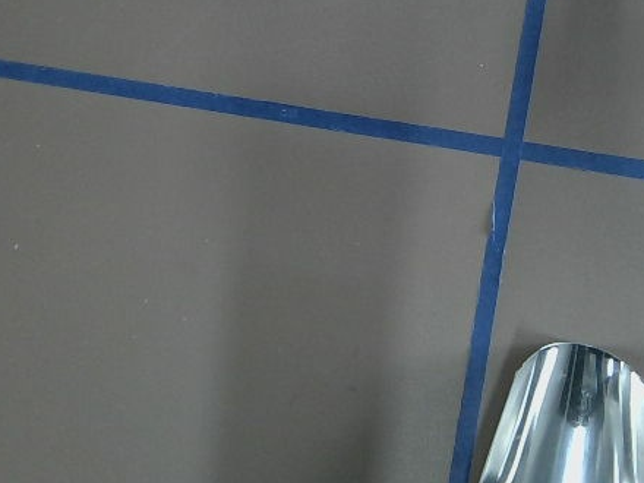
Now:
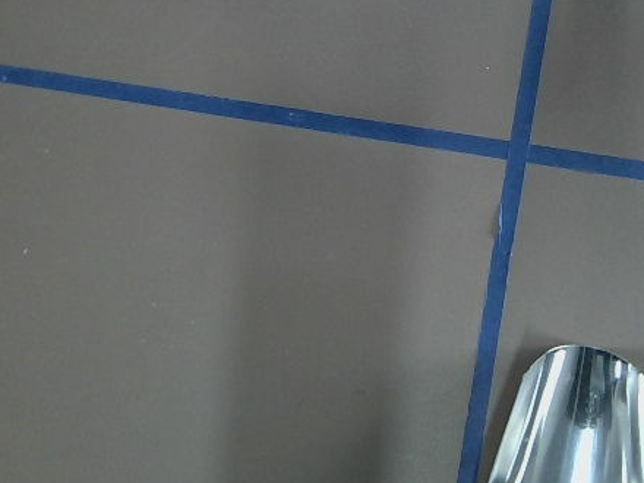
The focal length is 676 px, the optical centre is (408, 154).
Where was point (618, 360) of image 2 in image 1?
[610, 358]
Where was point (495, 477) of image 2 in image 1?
[487, 475]
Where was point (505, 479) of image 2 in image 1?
[497, 477]
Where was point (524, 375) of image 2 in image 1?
[517, 372]
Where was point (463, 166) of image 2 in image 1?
[456, 163]
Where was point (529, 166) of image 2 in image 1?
[522, 163]
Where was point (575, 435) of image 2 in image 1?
[568, 433]
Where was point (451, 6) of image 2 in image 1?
[446, 3]
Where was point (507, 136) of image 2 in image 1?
[501, 134]
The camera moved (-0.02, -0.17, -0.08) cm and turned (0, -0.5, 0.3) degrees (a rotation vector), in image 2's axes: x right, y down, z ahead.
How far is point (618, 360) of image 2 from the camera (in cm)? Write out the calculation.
Same point in image 1: (610, 358)
Lens distortion: small
Corrected for the turn = (610, 358) rotated by (0, 0.5, -0.3) degrees = (618, 357)
Shift in y = 357 - 360 = -3 px, too small to triangulate
Depth ≈ 34.1 cm
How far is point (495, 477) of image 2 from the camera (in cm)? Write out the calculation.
Same point in image 1: (487, 475)
Lens distortion: small
Corrected for the turn = (487, 475) rotated by (0, 0.5, -0.3) degrees = (495, 475)
Shift in y = 475 - 477 = -2 px, too small to triangulate
Depth ≈ 33.5 cm
